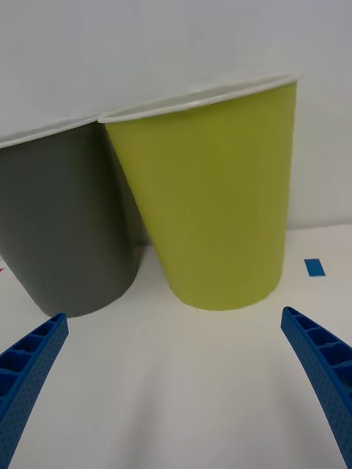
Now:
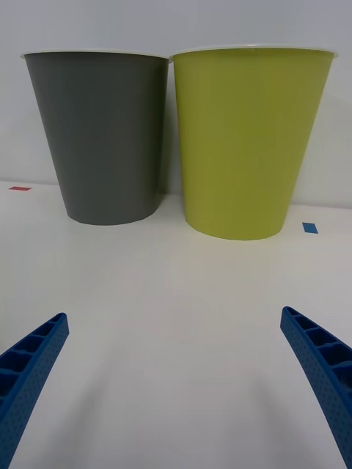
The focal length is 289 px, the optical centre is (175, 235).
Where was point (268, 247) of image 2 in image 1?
[269, 313]
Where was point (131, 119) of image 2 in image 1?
[74, 202]
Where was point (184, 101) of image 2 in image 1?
[128, 171]
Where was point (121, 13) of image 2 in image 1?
[43, 70]
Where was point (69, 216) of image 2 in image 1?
[40, 307]
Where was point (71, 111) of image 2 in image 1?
out of view
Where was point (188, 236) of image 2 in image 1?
[174, 313]
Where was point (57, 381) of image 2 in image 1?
out of view
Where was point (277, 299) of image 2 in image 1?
[290, 413]
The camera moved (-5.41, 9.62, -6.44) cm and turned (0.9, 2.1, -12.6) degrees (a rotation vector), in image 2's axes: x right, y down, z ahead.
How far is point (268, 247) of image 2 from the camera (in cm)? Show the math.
Match in image 1: (269, 313)
Lens distortion: small
With the camera's turn undone = (269, 313) rotated by (-0.9, -2.1, 12.6) degrees = (238, 334)
Disparity in y = 334 − 247 = 87 px
Pixels from centre = 334 − 235 = 99 px
Depth = (focal length × move down − pixels from centre × move ahead) ÷ disparity = (289 × 9.62 − 99 × (-6.44)) ÷ 87 = (2780.18 − (-637.56)) ÷ 87 = 3417.74 ÷ 87 = 39.3 cm
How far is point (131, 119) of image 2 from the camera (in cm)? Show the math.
Match in image 1: (74, 202)
Lens distortion: small
With the camera's turn undone = (74, 202) rotated by (-0.9, -2.1, 12.6) degrees = (72, 184)
Disparity in y = 184 − 119 = 65 px
Pixels from centre = 184 − 235 = -51 px
Depth = (focal length × move down − pixels from centre × move ahead) ÷ disparity = (289 × 9.62 − (-51) × (-6.44)) ÷ 65 = (2780.18 − 328.44) ÷ 65 = 2451.74 ÷ 65 = 37.7 cm
